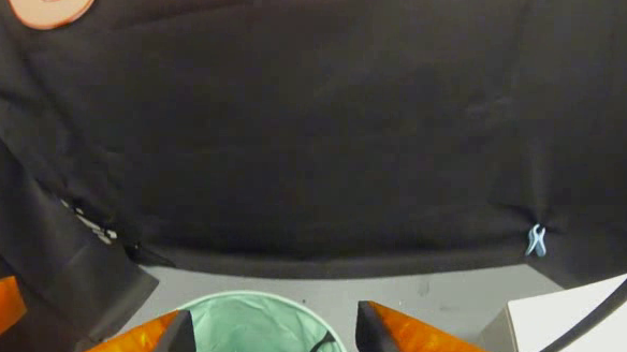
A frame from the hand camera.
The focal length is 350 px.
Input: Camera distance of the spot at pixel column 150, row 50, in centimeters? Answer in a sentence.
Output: From where the picture was taken, the spot at pixel column 150, row 50 is about 63.8 cm away.
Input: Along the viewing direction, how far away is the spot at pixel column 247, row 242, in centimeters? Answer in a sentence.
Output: Along the camera's viewing axis, the spot at pixel column 247, row 242 is 112.0 cm out.
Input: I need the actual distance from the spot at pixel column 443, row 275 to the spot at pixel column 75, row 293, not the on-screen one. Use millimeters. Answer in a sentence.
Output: The spot at pixel column 443, row 275 and the spot at pixel column 75, row 293 sit about 1419 mm from each other.
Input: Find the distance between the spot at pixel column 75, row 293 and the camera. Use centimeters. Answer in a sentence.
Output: In this image, the depth of the spot at pixel column 75, row 293 is roughly 91.3 cm.
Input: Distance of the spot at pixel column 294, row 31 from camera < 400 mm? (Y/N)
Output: N.
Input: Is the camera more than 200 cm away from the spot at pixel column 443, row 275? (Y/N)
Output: N.
